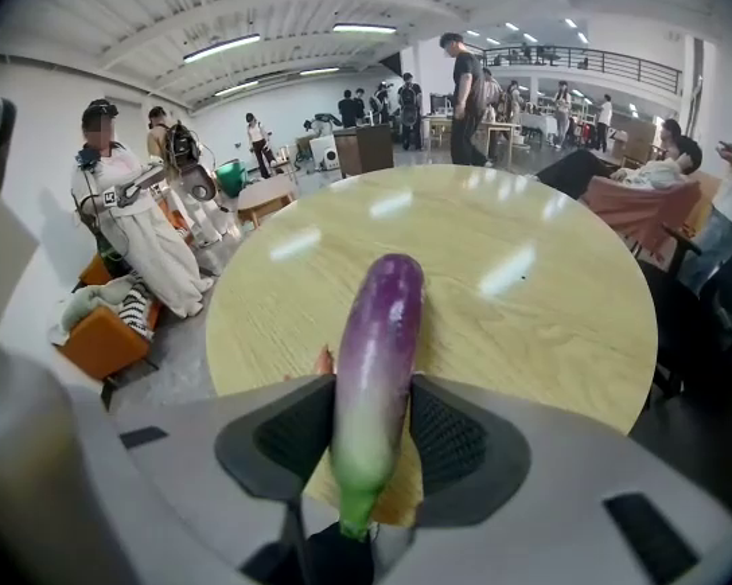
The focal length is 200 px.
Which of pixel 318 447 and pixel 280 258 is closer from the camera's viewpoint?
pixel 318 447

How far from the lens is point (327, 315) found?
7.09 inches

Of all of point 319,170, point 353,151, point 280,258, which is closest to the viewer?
point 280,258

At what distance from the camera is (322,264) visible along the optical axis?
0.234m

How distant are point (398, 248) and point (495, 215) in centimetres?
15.3

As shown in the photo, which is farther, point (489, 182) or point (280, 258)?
point (489, 182)

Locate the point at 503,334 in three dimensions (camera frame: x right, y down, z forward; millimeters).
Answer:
(103, 33, 134)

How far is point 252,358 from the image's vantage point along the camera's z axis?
0.530 ft

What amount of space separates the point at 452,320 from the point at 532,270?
106 mm

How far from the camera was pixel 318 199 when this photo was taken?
391mm

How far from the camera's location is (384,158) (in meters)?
2.179

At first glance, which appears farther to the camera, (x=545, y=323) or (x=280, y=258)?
(x=280, y=258)

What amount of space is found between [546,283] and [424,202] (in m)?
0.215

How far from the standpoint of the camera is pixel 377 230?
263mm

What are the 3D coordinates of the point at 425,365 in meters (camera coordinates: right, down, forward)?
(0.041, 0.050, 0.133)

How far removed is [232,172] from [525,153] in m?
5.514

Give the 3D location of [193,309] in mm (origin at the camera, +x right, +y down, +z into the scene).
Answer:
(-1350, 155, 1330)

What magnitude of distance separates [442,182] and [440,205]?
0.107m

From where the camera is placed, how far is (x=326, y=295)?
0.649ft

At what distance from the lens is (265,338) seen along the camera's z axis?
0.573 ft

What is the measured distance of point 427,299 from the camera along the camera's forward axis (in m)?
0.172

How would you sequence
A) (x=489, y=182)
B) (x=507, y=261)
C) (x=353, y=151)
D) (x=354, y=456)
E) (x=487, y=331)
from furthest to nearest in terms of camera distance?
(x=353, y=151) → (x=489, y=182) → (x=507, y=261) → (x=487, y=331) → (x=354, y=456)

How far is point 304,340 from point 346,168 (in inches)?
116.83
